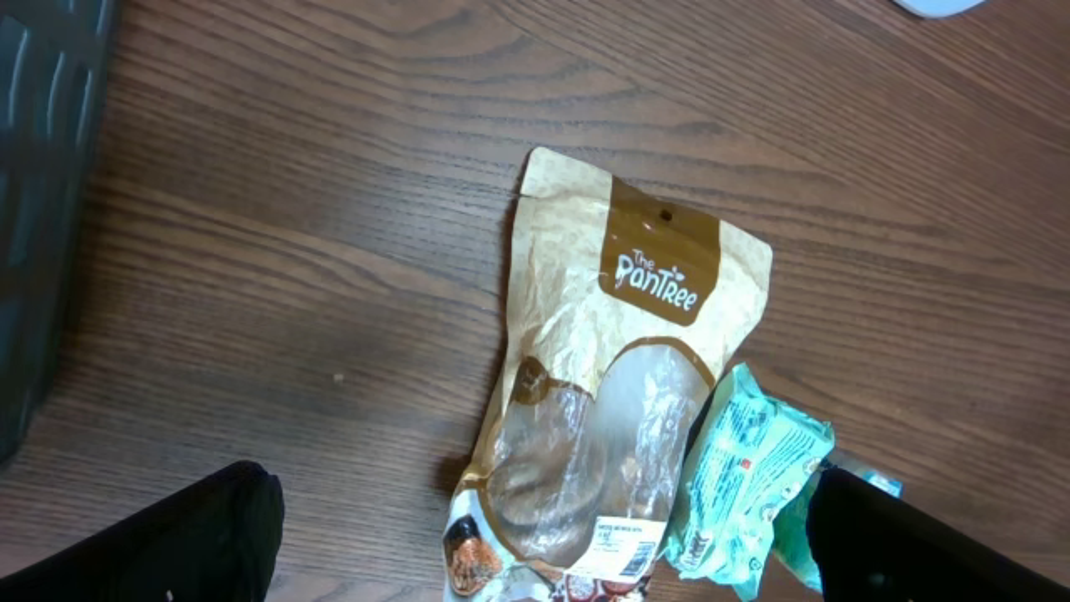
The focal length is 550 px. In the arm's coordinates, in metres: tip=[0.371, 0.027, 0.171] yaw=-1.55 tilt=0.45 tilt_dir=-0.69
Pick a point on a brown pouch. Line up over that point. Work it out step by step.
Brown pouch: pixel (637, 275)
Where the gripper would land: (424, 327)
Gap right in the image ≈ 0.099 m
Gap up in the image ≈ 0.026 m
Image right, in the arm's axes = (cos(yaw), sin(yaw)) = (cos(-1.55), sin(-1.55)) = (0.021, -1.000)
Image up, in the arm's axes = (-sin(yaw), cos(yaw)) = (1.000, 0.021)
Move = gap right * image right + gap up * image up = 0.099 * (0.021, -1.000) + 0.026 * (1.000, 0.021) = (0.028, -0.098) m
Target = tip + move = (0.371, 0.027) + (0.028, -0.098) = (0.399, -0.071) m
Length of the move = sqrt(0.028^2 + (-0.098)^2) = 0.102 m
Already lined up (within 0.02 m)? 0.102 >= 0.02, so no
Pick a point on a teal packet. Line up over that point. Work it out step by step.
Teal packet: pixel (763, 445)
Where the gripper would land: (424, 327)
Gap right in the image ≈ 0.179 m
Gap up in the image ≈ -0.068 m
Image right, in the arm's axes = (cos(yaw), sin(yaw)) = (cos(-1.55), sin(-1.55)) = (0.021, -1.000)
Image up, in the arm's axes = (-sin(yaw), cos(yaw)) = (1.000, 0.021)
Move = gap right * image right + gap up * image up = 0.179 * (0.021, -1.000) + (-0.068) * (1.000, 0.021) = (-0.064, -0.180) m
Target = tip + move = (0.371, 0.027) + (-0.064, -0.180) = (0.307, -0.153) m
Length of the move = sqrt((-0.064)^2 + (-0.180)^2) = 0.191 m
Already lined up (within 0.02 m)? 0.191 >= 0.02, so no
